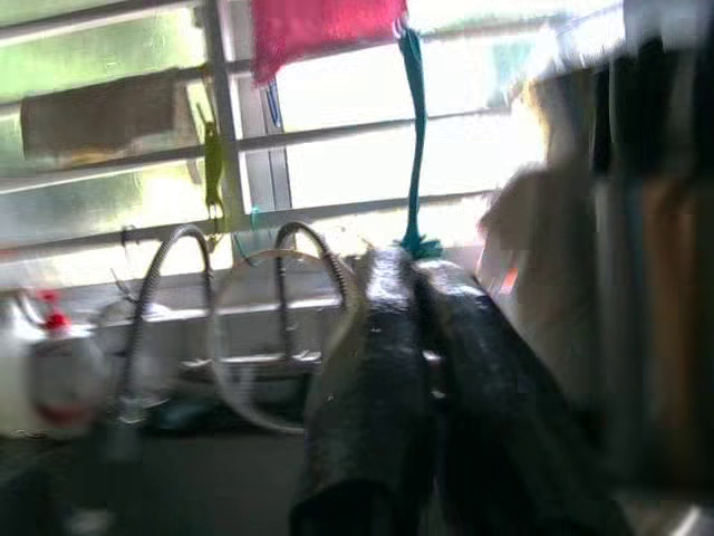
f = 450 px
Operator: How far off is the spot at pixel column 36, row 135 from whoever took this picture? Use a full sentence.
Robot: The depth of the spot at pixel column 36, row 135 is 71.7 centimeters.
Operator: Please give distance of the spot at pixel column 240, row 45 from the spot at pixel column 36, row 135. Use a full sentence.
Robot: The 3D distance between the spot at pixel column 240, row 45 and the spot at pixel column 36, row 135 comes to 37.2 centimeters.
Operator: Between the spot at pixel column 482, row 331 and the spot at pixel column 221, row 18, what's the distance? Use a full sentence.
Robot: As the crow flies, the spot at pixel column 482, row 331 to the spot at pixel column 221, row 18 is 72.0 centimeters.
Operator: Which is farther out, the spot at pixel column 171, row 158 or the spot at pixel column 286, row 226? Use a full sentence.
Robot: Looking at the spot at pixel column 171, row 158 and the spot at pixel column 286, row 226, the one further back is the spot at pixel column 171, row 158.
Operator: Please estimate how far the spot at pixel column 277, row 41 lies from the spot at pixel column 286, row 226. Use a full sentence.
Robot: The actual distance between the spot at pixel column 277, row 41 and the spot at pixel column 286, row 226 is close to 27.4 centimeters.
Operator: Camera distance of the spot at pixel column 240, row 45? Use a full sentence.
Robot: In camera coordinates, the spot at pixel column 240, row 45 has a depth of 64.9 centimeters.
Operator: Estimate the camera's range to the spot at pixel column 277, row 41. Use a full sentence.
Robot: The spot at pixel column 277, row 41 lies at roughly 62.5 centimeters from the camera.
